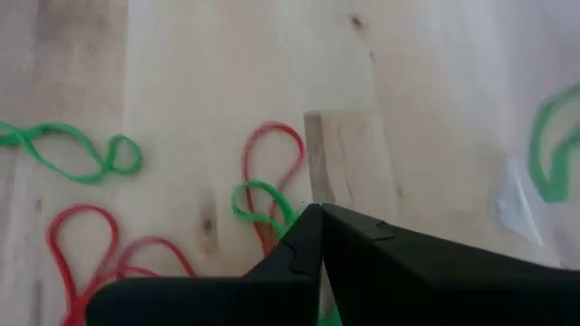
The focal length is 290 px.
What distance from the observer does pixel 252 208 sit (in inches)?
5.47

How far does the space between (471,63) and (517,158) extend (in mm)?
62

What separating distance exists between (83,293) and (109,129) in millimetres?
73

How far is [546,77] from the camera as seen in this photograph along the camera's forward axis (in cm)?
18.4

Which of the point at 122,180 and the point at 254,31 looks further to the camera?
the point at 254,31

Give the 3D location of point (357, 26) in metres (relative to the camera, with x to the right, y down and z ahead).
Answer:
(0.039, -0.082, 0.174)

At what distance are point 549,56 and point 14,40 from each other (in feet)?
1.011

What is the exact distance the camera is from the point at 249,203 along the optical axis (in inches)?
5.50

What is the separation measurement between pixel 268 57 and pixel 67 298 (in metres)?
0.145

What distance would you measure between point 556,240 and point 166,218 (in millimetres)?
201

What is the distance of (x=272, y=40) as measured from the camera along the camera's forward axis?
0.538ft

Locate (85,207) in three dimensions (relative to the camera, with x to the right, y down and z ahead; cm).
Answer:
(-9.2, 1.9, 12.9)

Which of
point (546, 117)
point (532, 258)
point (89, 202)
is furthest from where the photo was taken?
point (546, 117)

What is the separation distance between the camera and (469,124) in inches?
6.58

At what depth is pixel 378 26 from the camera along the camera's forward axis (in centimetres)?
17.6

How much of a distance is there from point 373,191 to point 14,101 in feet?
0.586

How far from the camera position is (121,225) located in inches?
5.12

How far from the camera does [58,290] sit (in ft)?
0.395

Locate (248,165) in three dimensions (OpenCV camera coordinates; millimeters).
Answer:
(-21, 0, 144)

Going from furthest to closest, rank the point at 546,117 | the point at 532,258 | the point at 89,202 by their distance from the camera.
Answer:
the point at 546,117 > the point at 532,258 > the point at 89,202

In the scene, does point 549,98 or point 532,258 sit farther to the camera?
point 549,98

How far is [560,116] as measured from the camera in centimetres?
17.8
